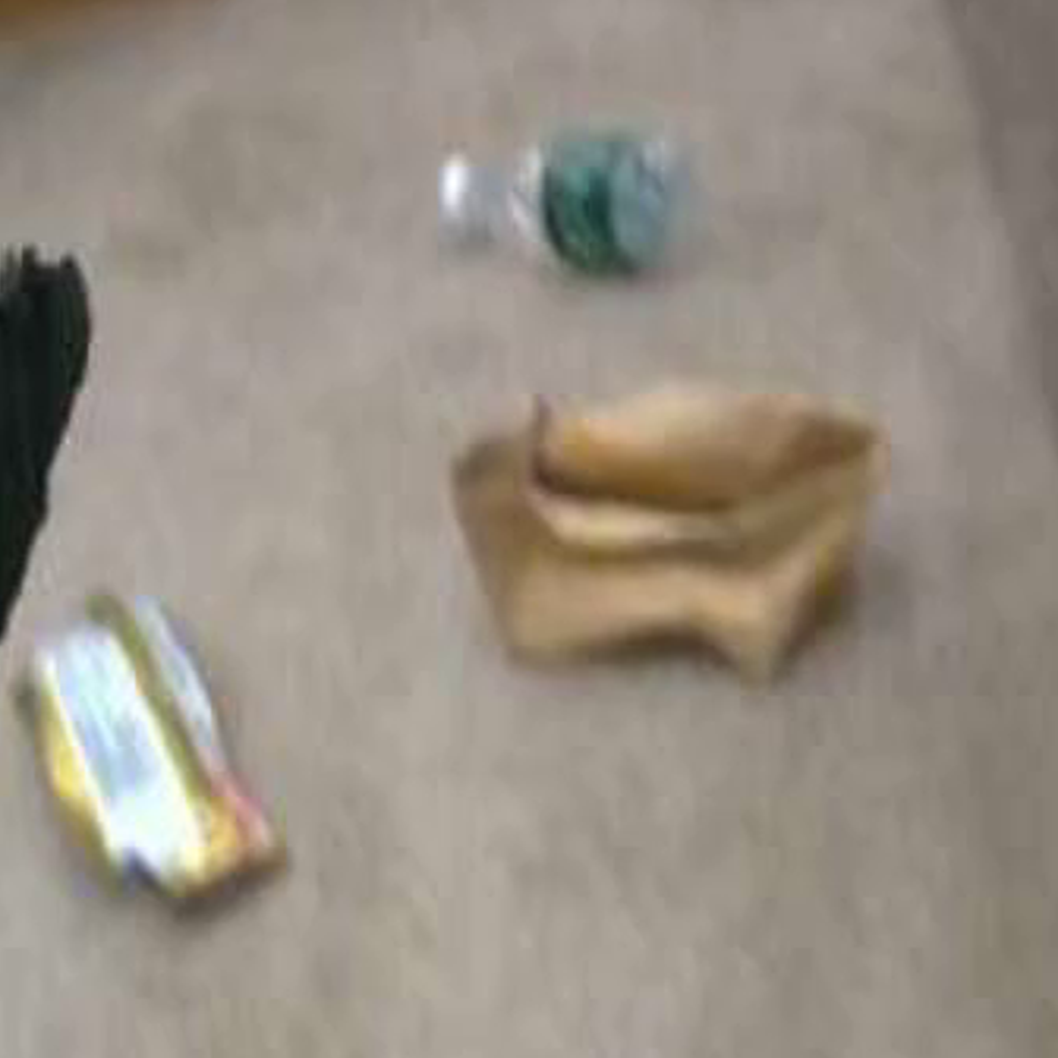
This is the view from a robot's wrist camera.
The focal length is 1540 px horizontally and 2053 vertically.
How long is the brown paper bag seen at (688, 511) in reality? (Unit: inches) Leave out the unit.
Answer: 6.7
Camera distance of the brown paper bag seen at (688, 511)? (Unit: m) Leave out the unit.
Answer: 0.674
